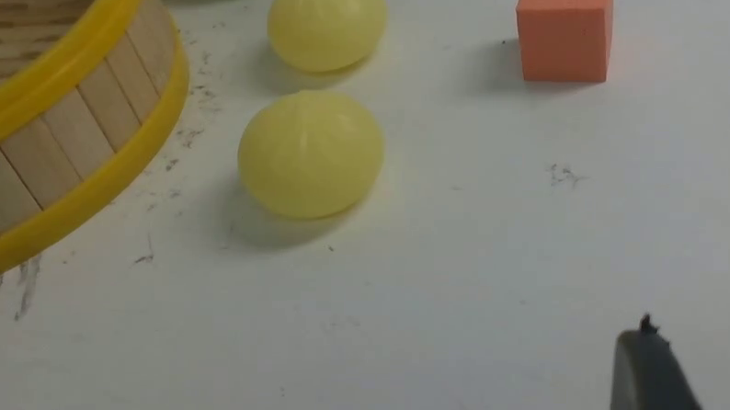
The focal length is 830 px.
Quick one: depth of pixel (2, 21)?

approximately 42.8 cm

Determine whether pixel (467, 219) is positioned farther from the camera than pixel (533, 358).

yep

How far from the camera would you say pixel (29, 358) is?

approximately 29.9 cm

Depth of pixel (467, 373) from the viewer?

approximately 25.3 cm

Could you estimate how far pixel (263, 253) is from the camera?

approximately 31.0 cm

